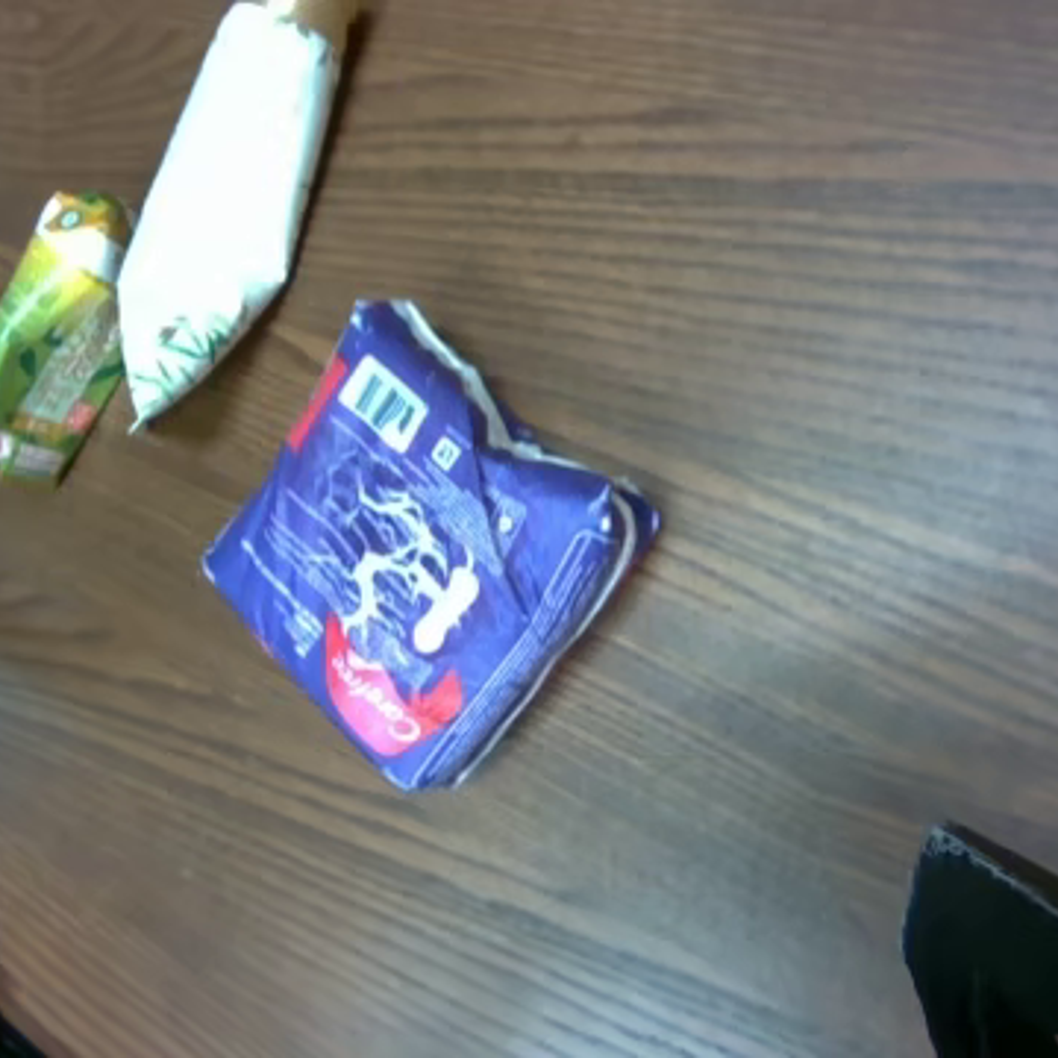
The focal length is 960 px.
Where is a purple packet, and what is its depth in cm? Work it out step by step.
Position in the image: (421, 559)
Edges: (286, 447), (551, 666)
Apparent size = sqrt((551 - 286)**2 + (666 - 447)**2) = 344 px
Actual size ~ 12.2 cm
Distance = focal length * actual size / apparent size = 960 * 12.2 / 344 = 34.0 cm
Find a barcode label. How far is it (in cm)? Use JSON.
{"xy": [374, 395], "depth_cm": 32.7}
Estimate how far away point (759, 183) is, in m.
0.333
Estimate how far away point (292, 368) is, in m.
0.417
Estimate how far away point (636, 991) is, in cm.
33.4
